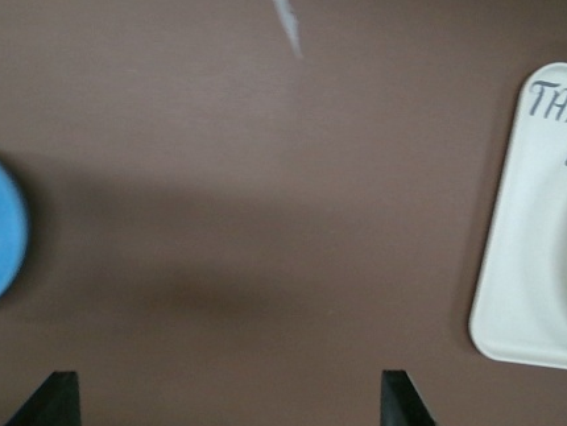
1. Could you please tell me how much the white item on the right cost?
I'm afraid I can't tell its price from the photo.
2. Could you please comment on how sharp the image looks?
The image looks somewhat soft and slightly blurry overall.
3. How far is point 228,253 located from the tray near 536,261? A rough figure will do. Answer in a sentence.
A string stretched from point 228,253 to the tray near 536,261 would measure 28 cm.
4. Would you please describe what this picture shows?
The picture shows a brown surface with part of a white, round-cornered dish or tray with dark lettering on the right, the edge of a rounded blue object on the left, a small pale mark at the top, and two dark gripper tips at the bottom.
